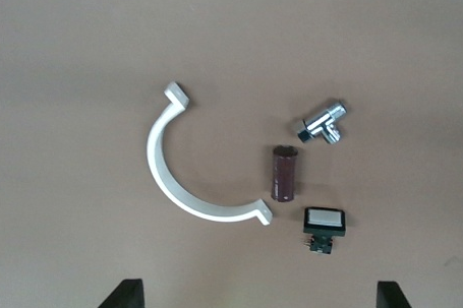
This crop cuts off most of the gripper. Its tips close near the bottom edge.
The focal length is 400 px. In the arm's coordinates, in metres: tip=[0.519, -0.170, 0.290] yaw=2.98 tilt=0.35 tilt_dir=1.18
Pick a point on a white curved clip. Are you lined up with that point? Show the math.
White curved clip: at (183, 199)
Where the gripper would land: (296, 99)
Gap right in the image ≈ -0.139 m
Gap up in the image ≈ -0.125 m
Image right, in the arm's axes = (cos(yaw), sin(yaw)) = (cos(2.98), sin(2.98)) = (-0.987, 0.161)
Image up, in the arm's axes = (-sin(yaw), cos(yaw)) = (-0.161, -0.987)
Move = gap right × image right + gap up × image up = -0.139 × (-0.987, 0.161) + (-0.125) × (-0.161, -0.987) = (0.157, 0.101) m
Goal = tip + move = (0.519, -0.170) + (0.157, 0.101) = (0.676, -0.069) m
Distance to move = √(0.157² + 0.101²) = 0.187 m
Lined up (within 0.02 m)? 0.187 ≥ 0.02, so no
